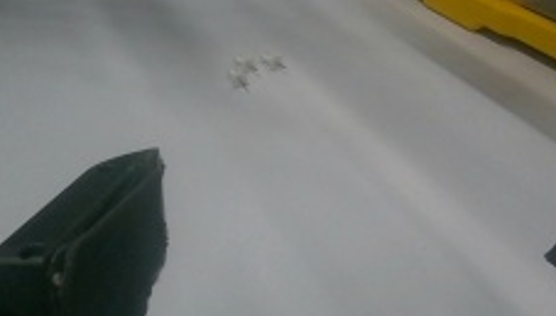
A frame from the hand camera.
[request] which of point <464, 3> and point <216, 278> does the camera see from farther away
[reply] point <464, 3>
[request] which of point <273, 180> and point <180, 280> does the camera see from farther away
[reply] point <273, 180>
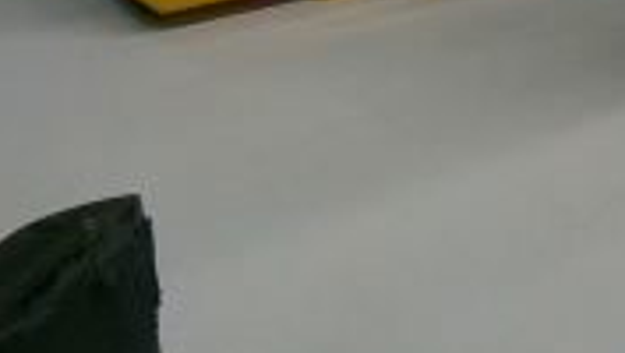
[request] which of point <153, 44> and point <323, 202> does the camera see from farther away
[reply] point <153, 44>
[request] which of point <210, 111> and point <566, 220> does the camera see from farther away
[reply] point <210, 111>
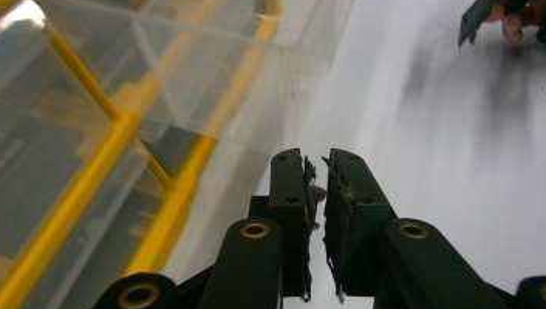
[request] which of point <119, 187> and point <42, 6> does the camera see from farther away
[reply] point <119, 187>
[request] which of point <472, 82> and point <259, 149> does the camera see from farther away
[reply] point <472, 82>
